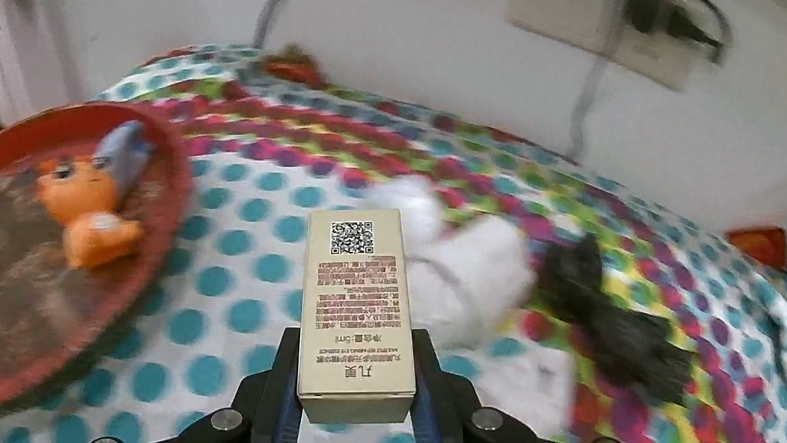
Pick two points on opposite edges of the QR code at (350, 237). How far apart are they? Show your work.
Physical size ≈ 1.3 cm
Opposite edges: (330, 238), (373, 237)
Size in the image = √((373 − 330)² + (238 − 237)²) = 43 px
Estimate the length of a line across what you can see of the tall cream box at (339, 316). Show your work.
Physical size ≈ 2.8 cm
Opposite edges: (302, 316), (408, 316)
Size in the image = 408 − 302 = 106 px
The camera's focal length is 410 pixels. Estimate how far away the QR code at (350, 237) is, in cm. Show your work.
Distance from the camera = focal length × physical size ÷ size in the image = 410 × 1.3 ÷ 43 = 12.4 cm
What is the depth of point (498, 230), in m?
0.211
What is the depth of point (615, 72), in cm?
29.2
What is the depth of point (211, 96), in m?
0.398
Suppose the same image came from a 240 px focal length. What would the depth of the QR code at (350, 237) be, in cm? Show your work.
Distance from the camera = focal length × physical size ÷ size in the image = 240 × 1.3 ÷ 43 = 7.3 cm
